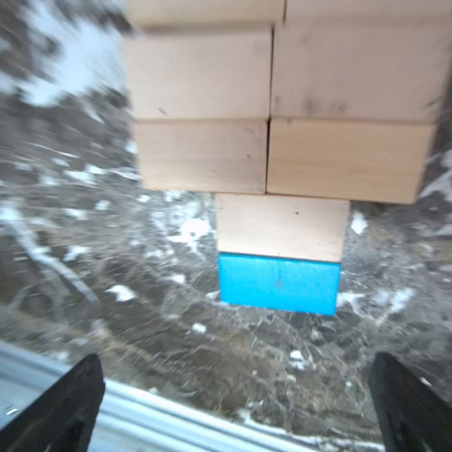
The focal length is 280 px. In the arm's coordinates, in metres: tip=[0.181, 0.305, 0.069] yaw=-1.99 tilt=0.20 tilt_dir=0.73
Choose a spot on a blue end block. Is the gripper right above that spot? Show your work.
Blue end block: pixel (278, 283)
Where the gripper would land: (256, 283)
Error right in the picture ≈ 0.010 m
Error up in the picture ≈ 0.001 m
Picture right, in the arm's axes = (cos(yaw), sin(yaw)) = (cos(-1.99), sin(-1.99)) = (-0.407, -0.913)
Picture up, in the arm's axes = (-sin(yaw), cos(yaw)) = (0.913, -0.407)
Move = error right × picture right + error up × picture up = 0.010 × (-0.407, -0.913) + 0.001 × (0.913, -0.407) = (-0.003, -0.010) m
Goal = tip + move = (0.181, 0.305) + (-0.003, -0.010) = (0.178, 0.295) m
Length of the move = √((-0.003)² + (-0.010)²) = 0.010 m
Lined up (within 0.02 m)? 0.010 < 0.02, so yes
